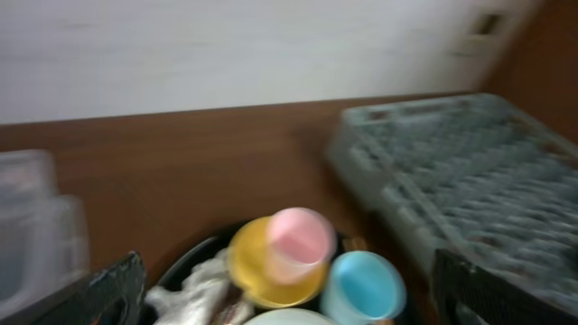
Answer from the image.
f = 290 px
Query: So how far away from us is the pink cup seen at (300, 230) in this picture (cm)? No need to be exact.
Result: Approx. 36 cm
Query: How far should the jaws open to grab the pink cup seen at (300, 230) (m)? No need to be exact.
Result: Approx. 0.08 m
